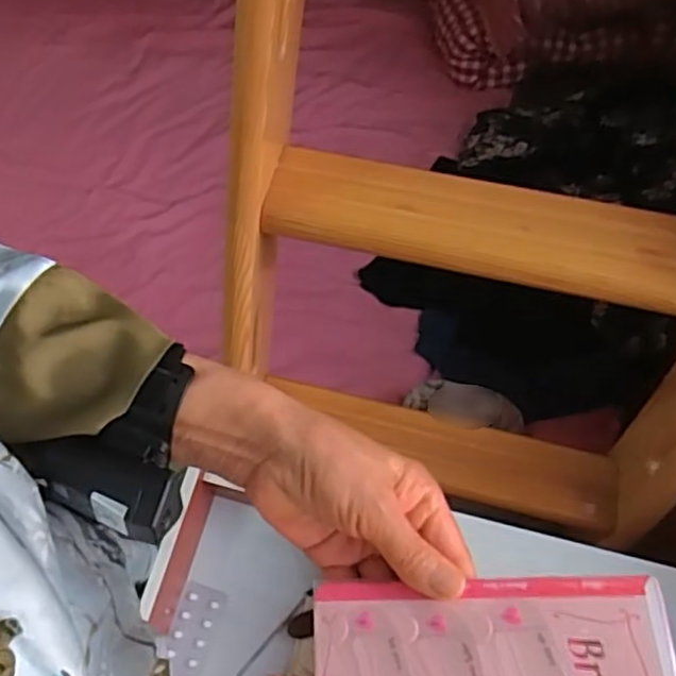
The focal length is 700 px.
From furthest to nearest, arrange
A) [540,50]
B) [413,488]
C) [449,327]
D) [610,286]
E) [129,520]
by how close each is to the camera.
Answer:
[540,50]
[449,327]
[610,286]
[413,488]
[129,520]

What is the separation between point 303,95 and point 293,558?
2.526ft

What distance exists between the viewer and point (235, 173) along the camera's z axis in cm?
48.3

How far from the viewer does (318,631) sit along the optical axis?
0.34m

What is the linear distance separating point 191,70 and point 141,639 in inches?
38.10

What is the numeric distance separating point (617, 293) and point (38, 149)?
985 millimetres

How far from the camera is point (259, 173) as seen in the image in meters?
0.48

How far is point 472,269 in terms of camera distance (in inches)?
20.32

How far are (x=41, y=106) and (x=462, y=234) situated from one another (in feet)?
3.07

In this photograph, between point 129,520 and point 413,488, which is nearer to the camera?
point 129,520

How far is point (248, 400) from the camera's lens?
0.35m

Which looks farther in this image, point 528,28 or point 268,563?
point 528,28

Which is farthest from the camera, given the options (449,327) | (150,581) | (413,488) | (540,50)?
(540,50)

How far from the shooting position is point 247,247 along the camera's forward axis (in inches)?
20.42

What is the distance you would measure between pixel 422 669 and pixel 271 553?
0.38 m

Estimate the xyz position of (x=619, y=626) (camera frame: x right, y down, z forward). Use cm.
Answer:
(12.5, 13.0, 32.9)

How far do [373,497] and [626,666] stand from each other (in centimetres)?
13.0

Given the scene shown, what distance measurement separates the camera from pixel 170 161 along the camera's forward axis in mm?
1093

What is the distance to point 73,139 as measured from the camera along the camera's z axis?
1.14m

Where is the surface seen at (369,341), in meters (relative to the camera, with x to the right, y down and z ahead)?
(0.040, 0.006, 0.984)

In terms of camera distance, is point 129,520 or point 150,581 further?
point 150,581

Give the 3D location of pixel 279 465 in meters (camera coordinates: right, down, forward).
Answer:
(-0.030, 0.063, 0.343)

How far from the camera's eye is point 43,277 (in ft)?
1.14
